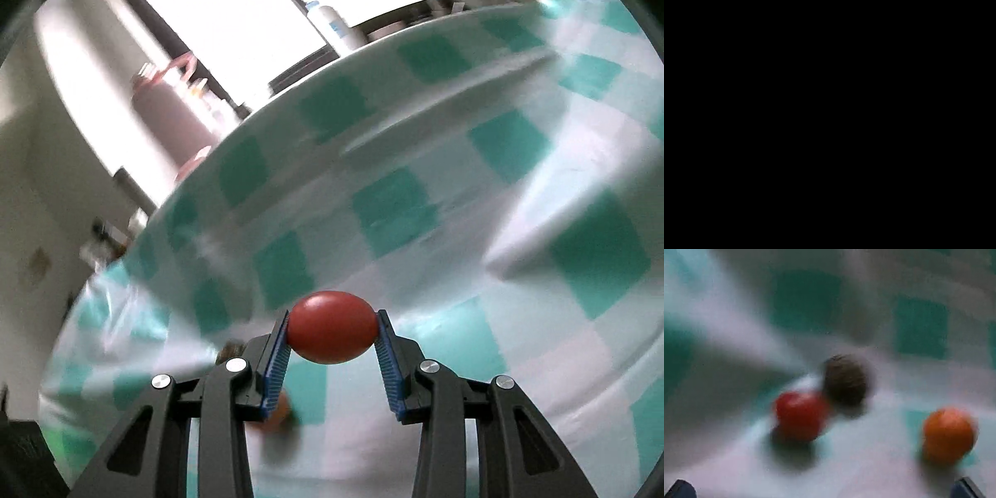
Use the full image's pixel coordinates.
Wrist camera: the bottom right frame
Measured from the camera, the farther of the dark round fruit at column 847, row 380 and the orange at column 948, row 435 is the dark round fruit.
